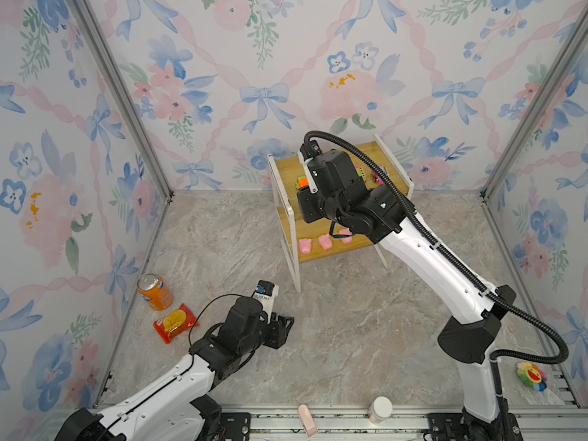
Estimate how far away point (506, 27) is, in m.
0.832
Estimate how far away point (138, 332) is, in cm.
90.6
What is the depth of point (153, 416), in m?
0.479
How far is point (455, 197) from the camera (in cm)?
121.5
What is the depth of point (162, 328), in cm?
88.8
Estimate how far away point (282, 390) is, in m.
0.815
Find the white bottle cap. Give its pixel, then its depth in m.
(381, 408), 0.717 m
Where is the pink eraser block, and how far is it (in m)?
(305, 413), 0.754 m
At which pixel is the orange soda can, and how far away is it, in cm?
(154, 289), 86.7 cm
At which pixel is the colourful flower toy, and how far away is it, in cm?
(534, 378), 81.1 cm
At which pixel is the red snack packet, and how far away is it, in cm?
(178, 323), 88.1 cm
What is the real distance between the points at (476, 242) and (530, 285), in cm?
20.3
